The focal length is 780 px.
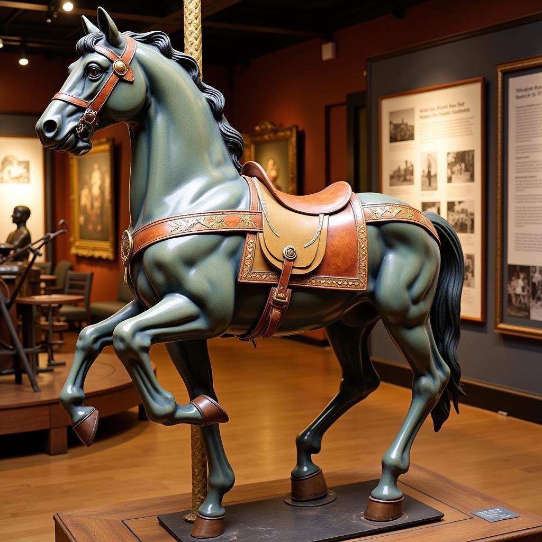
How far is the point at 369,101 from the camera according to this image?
7.03m

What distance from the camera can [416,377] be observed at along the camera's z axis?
2803 millimetres

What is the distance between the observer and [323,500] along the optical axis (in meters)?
2.86

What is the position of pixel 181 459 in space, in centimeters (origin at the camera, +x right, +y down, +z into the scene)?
(-54, 115, 475)

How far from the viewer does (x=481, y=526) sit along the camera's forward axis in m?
2.68

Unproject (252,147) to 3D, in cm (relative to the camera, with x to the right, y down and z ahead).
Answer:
(-25, -166, 1046)

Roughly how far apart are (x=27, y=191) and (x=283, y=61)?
14.2ft

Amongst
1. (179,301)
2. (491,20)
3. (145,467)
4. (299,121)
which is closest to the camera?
(179,301)

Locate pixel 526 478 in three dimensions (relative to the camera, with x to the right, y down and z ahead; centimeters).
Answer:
(143, 116, 437)

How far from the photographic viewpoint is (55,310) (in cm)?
913

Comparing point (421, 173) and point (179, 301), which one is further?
point (421, 173)

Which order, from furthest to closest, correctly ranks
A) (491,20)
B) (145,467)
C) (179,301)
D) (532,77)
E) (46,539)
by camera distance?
(491,20) > (532,77) > (145,467) > (46,539) > (179,301)

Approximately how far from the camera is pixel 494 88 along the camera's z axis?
5.83m

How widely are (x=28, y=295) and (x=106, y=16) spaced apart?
5.90m

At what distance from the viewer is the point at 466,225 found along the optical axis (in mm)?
6098

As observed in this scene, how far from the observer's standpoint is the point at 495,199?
584 cm

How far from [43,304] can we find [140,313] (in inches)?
134

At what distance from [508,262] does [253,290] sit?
376 cm

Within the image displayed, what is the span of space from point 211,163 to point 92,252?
9.71 m

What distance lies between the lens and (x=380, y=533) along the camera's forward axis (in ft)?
8.51

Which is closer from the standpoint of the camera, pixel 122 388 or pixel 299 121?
pixel 122 388

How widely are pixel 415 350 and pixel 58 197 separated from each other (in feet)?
33.3

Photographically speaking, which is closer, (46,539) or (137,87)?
(137,87)
